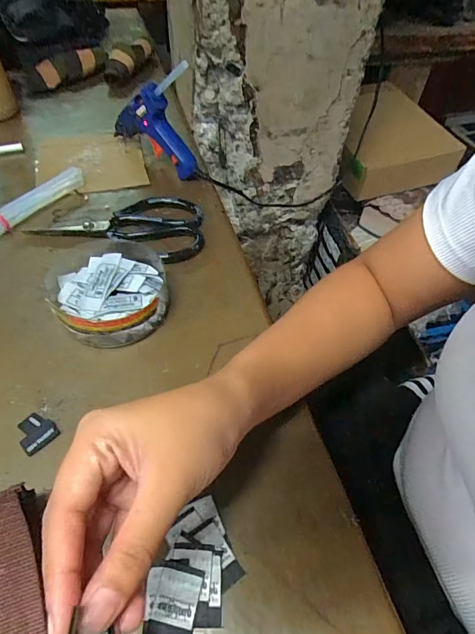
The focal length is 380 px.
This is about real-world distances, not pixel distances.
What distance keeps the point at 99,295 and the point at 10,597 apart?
211mm

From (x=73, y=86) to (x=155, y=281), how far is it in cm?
51.2

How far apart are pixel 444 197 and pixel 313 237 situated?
0.42m

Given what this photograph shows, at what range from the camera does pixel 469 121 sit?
2019 millimetres

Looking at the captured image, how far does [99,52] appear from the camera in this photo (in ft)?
2.27

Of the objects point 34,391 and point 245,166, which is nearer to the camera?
point 34,391

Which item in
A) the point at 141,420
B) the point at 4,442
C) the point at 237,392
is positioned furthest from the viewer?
the point at 4,442

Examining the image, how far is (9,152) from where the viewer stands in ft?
1.68

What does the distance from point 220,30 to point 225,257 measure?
0.25 m

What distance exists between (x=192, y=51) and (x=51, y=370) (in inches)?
15.99

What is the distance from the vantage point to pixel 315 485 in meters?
0.27

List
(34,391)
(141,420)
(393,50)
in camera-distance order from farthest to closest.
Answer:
(393,50)
(34,391)
(141,420)

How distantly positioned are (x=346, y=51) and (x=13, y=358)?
0.49m

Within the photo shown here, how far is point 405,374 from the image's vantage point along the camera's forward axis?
0.53 m

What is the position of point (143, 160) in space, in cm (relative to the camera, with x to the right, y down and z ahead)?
(-12.5, -20.9, 51.4)

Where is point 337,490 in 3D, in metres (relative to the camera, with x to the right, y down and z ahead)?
(0.068, 0.119, 0.264)

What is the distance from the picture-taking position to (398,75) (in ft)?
2.88

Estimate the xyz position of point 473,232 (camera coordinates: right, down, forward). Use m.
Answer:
(0.153, -0.055, 0.249)

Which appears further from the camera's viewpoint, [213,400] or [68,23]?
[68,23]

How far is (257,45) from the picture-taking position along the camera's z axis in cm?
42.5

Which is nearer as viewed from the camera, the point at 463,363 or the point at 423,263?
the point at 463,363

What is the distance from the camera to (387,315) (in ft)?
1.05

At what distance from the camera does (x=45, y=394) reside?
29.8 centimetres
